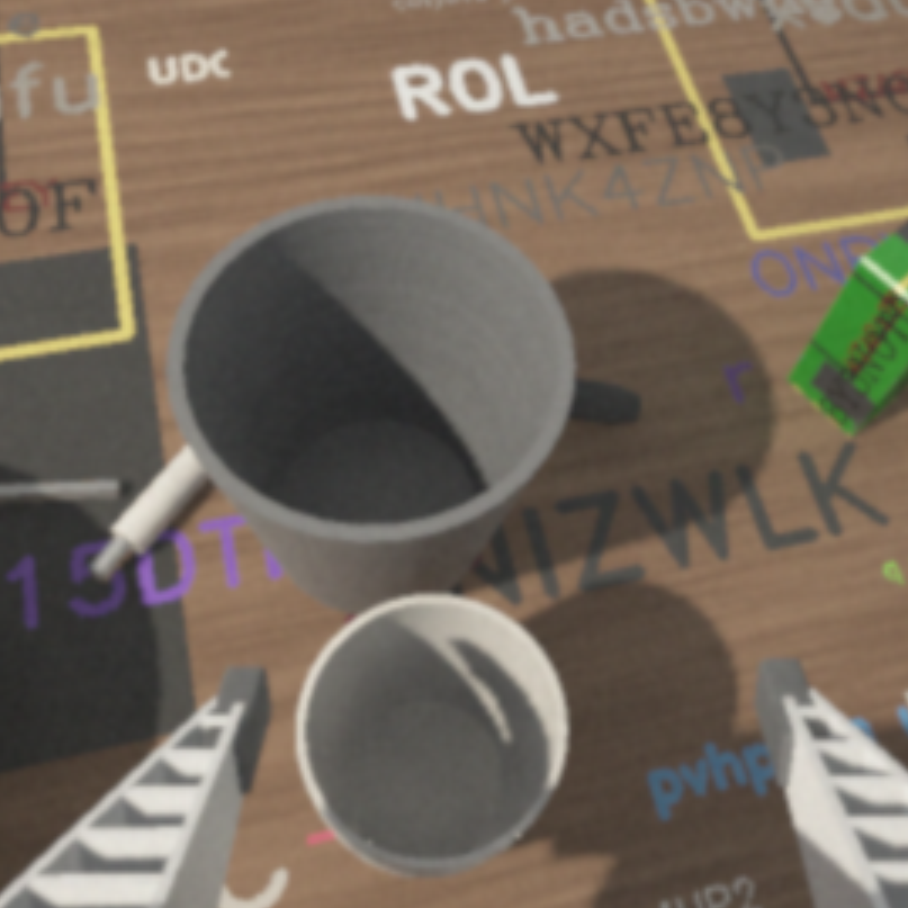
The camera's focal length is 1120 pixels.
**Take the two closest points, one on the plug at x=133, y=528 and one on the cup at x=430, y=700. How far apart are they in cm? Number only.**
6.6

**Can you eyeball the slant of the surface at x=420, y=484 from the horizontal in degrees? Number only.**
0

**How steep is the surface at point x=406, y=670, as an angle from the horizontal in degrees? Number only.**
81

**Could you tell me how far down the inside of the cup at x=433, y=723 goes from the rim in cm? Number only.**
5.2

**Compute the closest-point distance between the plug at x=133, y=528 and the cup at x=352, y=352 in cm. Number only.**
1.2

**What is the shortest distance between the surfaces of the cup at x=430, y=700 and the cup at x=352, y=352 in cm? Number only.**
0.7

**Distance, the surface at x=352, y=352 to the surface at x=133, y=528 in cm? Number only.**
6.6

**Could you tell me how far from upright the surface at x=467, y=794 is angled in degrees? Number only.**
90

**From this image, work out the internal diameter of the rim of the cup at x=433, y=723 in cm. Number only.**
4.6

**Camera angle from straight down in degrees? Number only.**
27

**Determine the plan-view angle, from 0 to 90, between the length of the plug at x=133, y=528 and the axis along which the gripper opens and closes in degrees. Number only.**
57

